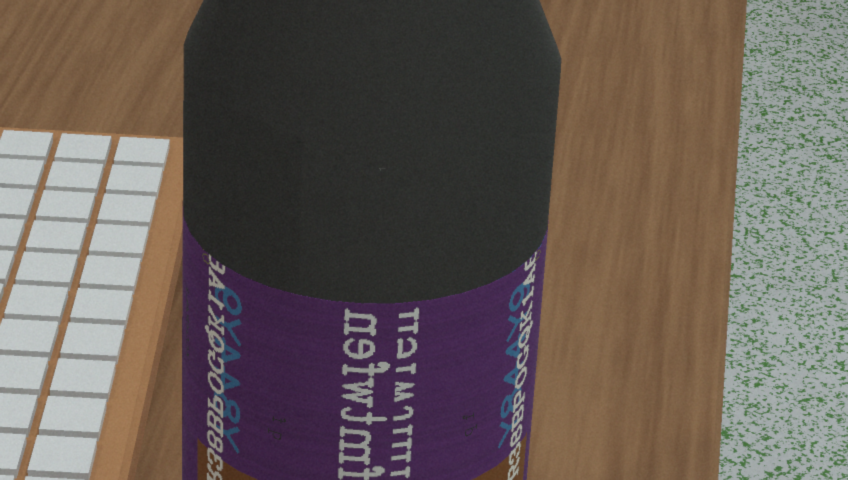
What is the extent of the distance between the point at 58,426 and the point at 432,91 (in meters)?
0.244

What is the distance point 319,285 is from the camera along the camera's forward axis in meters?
0.501

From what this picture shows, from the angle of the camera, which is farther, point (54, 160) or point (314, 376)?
point (54, 160)

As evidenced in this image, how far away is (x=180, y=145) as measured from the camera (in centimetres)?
84.0

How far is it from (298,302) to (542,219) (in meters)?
0.054

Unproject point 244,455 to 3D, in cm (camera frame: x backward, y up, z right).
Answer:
(-52.9, -4.4, -3.7)

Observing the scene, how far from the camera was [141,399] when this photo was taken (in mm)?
714

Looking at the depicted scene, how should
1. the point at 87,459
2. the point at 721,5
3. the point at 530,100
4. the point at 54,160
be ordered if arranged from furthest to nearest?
the point at 721,5
the point at 54,160
the point at 87,459
the point at 530,100

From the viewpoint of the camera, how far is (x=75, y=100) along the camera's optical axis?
0.894 metres

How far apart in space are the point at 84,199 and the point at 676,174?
20.3 centimetres

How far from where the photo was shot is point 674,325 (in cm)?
78.5

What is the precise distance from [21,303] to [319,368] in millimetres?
254

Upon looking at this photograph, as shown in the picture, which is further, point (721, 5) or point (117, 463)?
point (721, 5)

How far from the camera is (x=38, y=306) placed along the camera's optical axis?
29.32 inches

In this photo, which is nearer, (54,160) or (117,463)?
(117,463)

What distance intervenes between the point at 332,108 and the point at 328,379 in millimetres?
59

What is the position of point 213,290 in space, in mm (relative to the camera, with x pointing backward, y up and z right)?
(-518, -10, -42)

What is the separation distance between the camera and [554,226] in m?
0.834

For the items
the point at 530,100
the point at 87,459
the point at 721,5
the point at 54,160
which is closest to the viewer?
the point at 530,100

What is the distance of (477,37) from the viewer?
0.488 m

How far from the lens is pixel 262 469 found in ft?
1.732

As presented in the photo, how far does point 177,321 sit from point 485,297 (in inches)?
10.86

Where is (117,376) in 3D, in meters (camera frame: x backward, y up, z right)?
(-0.721, -0.038, -0.086)
